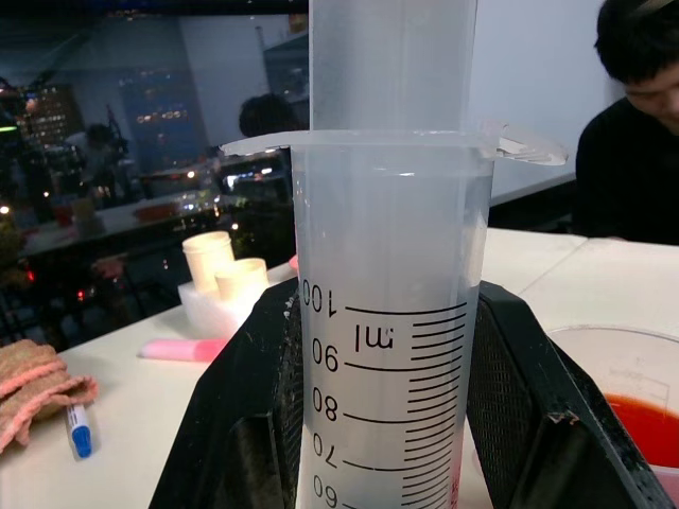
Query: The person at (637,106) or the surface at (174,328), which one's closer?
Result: When the surface at (174,328) and the person at (637,106) are compared by distance to the camera, the closer is the surface at (174,328).
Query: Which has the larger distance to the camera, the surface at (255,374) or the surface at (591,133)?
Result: In terms of distance to the camera, between the surface at (255,374) and the surface at (591,133) the larger belongs to the surface at (591,133).
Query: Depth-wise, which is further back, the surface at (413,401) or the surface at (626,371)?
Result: Comparing how far the surface at (413,401) and the surface at (626,371) are from the camera, the farther is the surface at (626,371).
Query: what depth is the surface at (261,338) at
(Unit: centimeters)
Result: Seen from the camera, the surface at (261,338) lies at a depth of 7.2 cm.
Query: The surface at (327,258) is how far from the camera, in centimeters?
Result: In this image, the depth of the surface at (327,258) is roughly 7.4 cm.
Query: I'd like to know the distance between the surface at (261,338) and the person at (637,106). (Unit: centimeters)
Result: The actual distance between the surface at (261,338) and the person at (637,106) is close to 90.3 cm.
